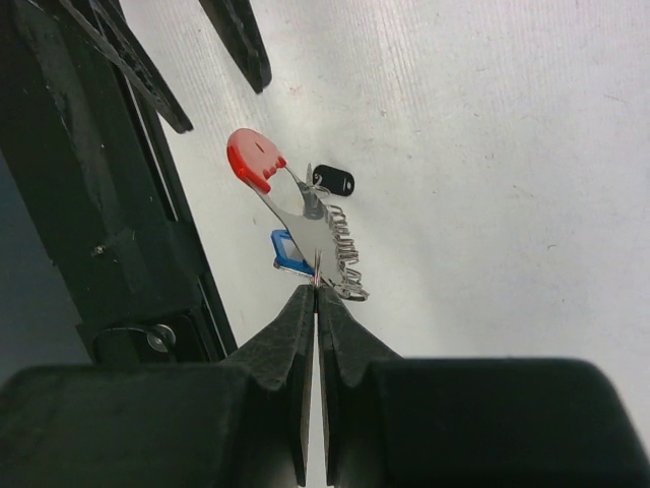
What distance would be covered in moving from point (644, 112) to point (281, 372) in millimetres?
393

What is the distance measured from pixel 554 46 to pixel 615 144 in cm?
9.8

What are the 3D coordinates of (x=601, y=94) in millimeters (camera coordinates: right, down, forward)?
(228, -122, 324)

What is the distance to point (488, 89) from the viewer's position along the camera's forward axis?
0.329 metres

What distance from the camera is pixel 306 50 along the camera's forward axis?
0.333m

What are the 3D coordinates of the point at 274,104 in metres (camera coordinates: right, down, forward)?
(-0.042, -0.120, 0.345)

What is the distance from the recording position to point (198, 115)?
0.354 m

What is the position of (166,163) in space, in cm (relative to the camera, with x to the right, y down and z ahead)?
(-14.6, -7.4, 37.1)

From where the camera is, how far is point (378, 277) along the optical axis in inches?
14.85

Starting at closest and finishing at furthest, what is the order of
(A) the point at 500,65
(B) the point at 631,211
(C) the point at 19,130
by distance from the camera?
(A) the point at 500,65, (B) the point at 631,211, (C) the point at 19,130

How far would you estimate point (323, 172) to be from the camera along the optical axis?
0.355 m

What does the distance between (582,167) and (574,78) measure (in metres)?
0.073

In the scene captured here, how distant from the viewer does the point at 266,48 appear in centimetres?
33.5

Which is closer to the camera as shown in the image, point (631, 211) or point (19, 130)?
point (631, 211)

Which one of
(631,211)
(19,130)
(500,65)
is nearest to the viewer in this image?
(500,65)

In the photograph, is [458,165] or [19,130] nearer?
[458,165]

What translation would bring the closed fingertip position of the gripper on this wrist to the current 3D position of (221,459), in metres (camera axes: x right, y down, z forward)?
(-0.006, 0.001, -0.114)

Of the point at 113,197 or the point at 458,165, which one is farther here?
the point at 113,197

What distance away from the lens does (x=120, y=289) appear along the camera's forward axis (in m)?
0.401

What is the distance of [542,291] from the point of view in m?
0.369

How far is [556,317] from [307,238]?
0.311 m

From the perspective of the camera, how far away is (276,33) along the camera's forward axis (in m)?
0.331

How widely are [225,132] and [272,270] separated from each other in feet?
0.438

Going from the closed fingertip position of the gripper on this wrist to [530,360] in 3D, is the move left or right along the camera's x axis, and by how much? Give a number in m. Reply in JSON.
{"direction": "right", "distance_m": 0.020}

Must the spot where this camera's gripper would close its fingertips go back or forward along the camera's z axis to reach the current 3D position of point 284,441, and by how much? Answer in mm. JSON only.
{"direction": "back", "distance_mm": 90}

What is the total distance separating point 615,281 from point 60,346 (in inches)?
22.01

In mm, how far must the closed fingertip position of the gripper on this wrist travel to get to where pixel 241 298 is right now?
259
